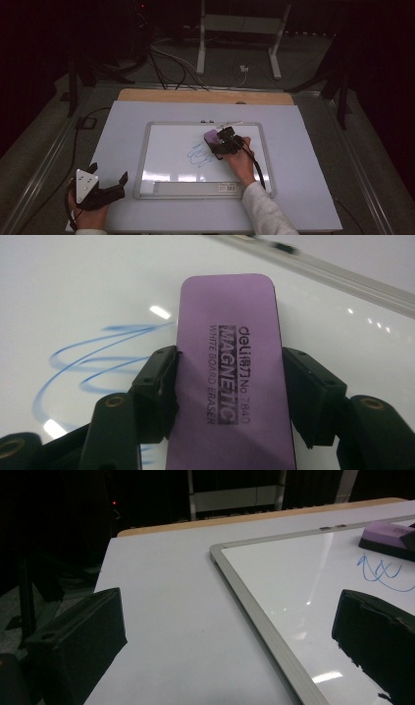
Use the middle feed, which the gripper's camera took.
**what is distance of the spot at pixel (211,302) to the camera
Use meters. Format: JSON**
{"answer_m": 0.096}

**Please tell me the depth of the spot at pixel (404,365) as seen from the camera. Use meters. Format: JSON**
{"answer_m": 0.122}

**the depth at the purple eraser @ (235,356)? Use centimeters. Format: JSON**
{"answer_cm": 8.6}

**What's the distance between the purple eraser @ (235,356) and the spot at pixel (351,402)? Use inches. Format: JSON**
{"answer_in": 1.6}

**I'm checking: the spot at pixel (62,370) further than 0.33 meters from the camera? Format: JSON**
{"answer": false}

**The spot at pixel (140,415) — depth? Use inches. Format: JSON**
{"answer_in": 2.7}

